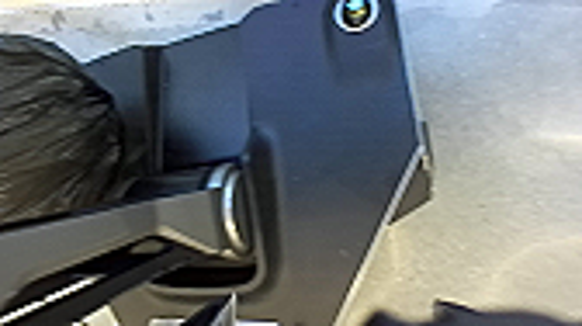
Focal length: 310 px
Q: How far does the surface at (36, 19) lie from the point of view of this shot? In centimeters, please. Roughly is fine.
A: Somewhere near 98 centimeters.
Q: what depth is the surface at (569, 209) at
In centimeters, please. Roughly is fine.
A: Depth: 58 centimeters.
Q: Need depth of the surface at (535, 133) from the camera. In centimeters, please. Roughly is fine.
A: 59 centimeters, roughly.
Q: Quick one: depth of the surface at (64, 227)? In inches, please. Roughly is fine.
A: 9 inches.
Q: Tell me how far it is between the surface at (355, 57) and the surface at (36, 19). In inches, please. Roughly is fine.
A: Around 43 inches.
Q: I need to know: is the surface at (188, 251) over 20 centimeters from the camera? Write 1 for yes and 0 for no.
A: 1
